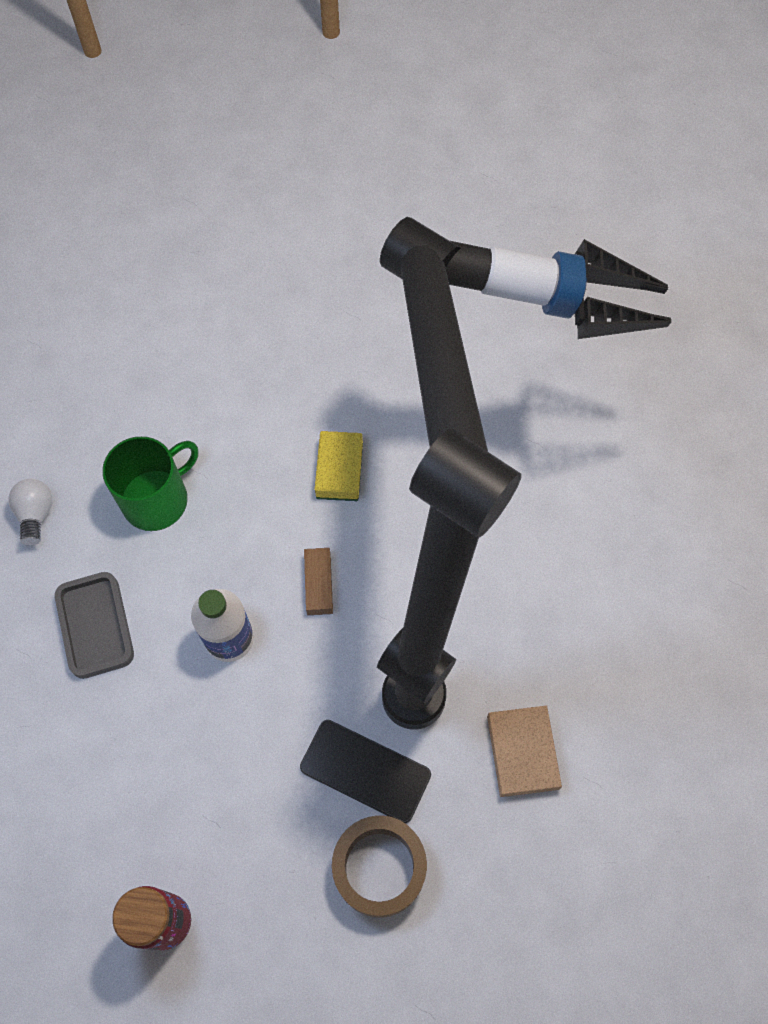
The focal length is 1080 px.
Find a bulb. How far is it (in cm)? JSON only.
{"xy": [30, 508], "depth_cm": 135.1}
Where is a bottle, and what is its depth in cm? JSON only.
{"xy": [222, 625], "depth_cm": 121.8}
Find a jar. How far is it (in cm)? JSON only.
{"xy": [151, 918], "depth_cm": 107.7}
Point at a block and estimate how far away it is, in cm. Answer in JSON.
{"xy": [318, 581], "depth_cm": 133.4}
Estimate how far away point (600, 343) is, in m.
1.492
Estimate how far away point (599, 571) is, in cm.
136.0
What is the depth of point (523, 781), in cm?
123.6
